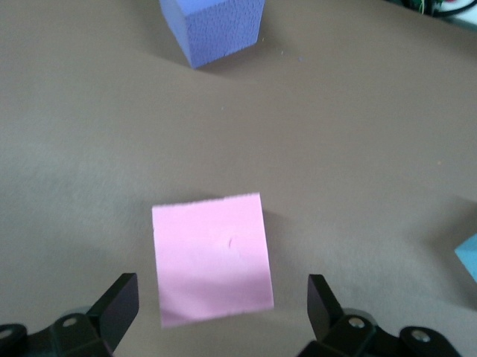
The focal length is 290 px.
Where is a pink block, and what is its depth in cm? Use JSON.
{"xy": [212, 264], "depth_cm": 15.2}
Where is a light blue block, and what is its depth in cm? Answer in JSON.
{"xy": [211, 29], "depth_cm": 20.3}
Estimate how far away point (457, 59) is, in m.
0.256
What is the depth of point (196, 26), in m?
0.195
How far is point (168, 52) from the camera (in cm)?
23.4
